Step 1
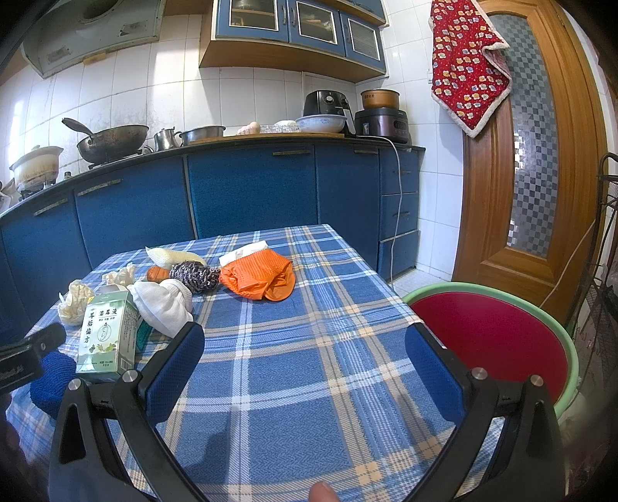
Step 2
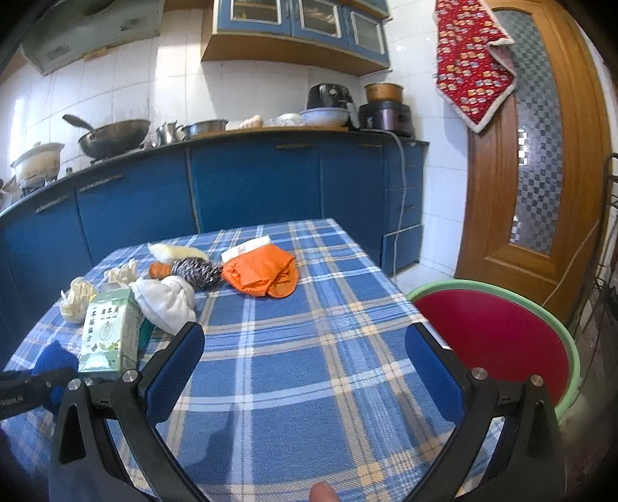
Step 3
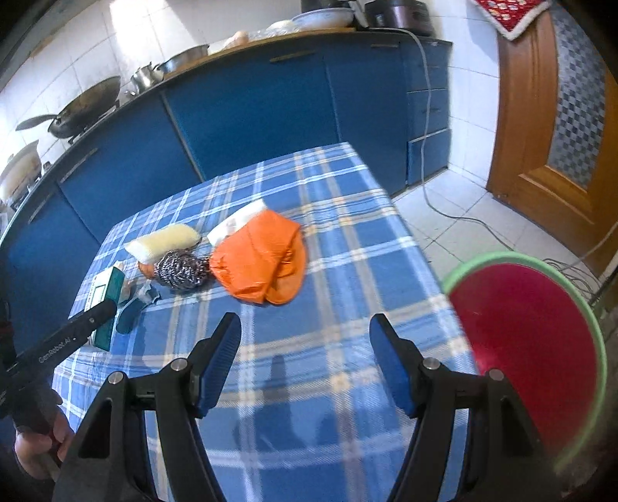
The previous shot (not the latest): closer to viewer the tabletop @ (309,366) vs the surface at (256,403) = the surface at (256,403)
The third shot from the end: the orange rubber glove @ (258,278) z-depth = 0.259 m
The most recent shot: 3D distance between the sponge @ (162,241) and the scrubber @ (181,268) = 0.063 m
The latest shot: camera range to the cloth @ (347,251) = 0.215 m
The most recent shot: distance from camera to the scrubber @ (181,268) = 0.208 m
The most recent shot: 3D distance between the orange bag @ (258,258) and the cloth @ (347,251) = 0.080 m
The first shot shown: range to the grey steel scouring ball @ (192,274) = 0.262 m
